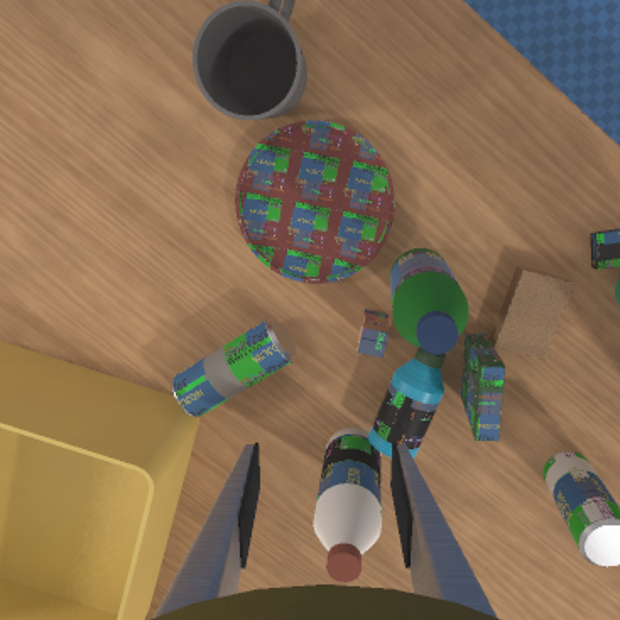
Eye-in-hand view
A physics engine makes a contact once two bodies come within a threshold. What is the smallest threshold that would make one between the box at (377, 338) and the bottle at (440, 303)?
20 mm

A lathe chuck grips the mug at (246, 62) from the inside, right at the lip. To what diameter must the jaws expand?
84 mm

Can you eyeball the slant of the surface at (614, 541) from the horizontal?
0°

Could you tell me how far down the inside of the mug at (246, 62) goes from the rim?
88 mm

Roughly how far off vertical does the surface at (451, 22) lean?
90°

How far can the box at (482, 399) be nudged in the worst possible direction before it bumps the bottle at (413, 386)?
22 mm

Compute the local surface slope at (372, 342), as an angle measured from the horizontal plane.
0°

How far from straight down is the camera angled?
17°

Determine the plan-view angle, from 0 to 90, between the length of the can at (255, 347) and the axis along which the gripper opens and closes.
33°

